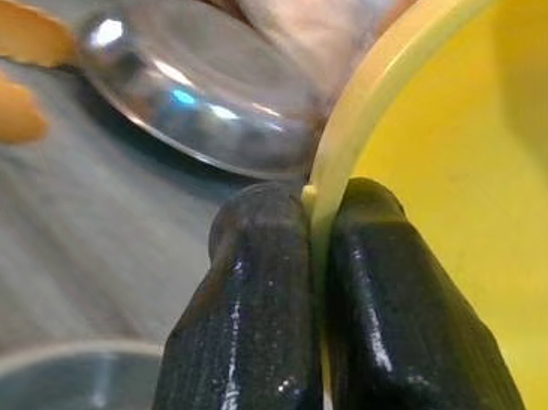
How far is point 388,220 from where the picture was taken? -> 76 millimetres
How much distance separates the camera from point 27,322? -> 216 millimetres
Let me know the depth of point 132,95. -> 331 millimetres
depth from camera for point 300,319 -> 64 millimetres
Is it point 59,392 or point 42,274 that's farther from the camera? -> point 42,274
